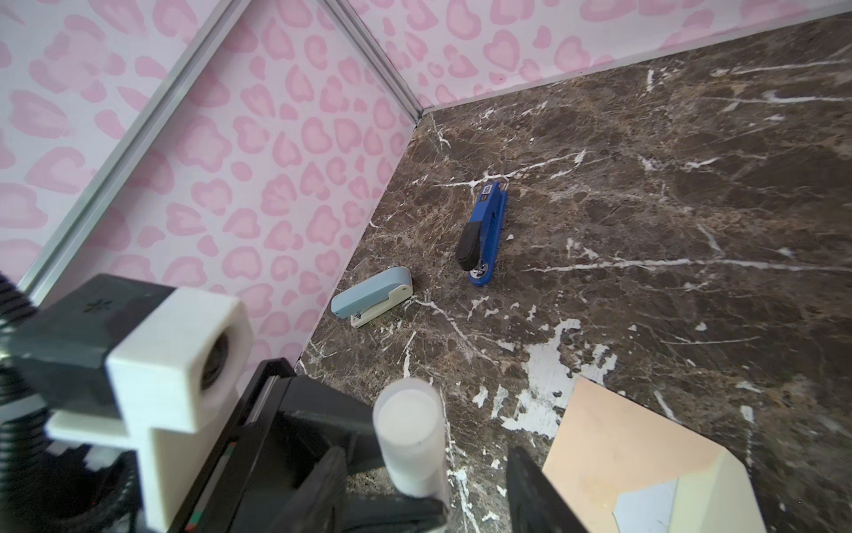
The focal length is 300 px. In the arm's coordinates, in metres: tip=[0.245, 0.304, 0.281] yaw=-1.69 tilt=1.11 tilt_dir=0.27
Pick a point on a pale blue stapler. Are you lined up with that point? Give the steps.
Pale blue stapler: at (380, 293)
Where the gripper would land if lowered straight down: (438, 438)
Offset right in the picture ≈ -0.269 m
Offset up in the picture ≈ 0.208 m
Picture right, in the arm's axes = (cos(yaw), sin(yaw)) = (cos(-1.69), sin(-1.69)) = (-0.119, -0.993)
Picture up, in the arm's axes = (-sin(yaw), cos(yaw)) = (0.993, -0.119)
Move = offset right · picture right + offset up · picture up = -0.269 · (-0.119, -0.993) + 0.208 · (0.993, -0.119) = (0.239, 0.242) m
New position = tip + move = (0.245, 0.304) + (0.239, 0.242) = (0.484, 0.546) m
Length of the move = √(0.239² + 0.242²) = 0.340 m
Lined up (within 0.02 m)? 0.340 ≥ 0.02, so no
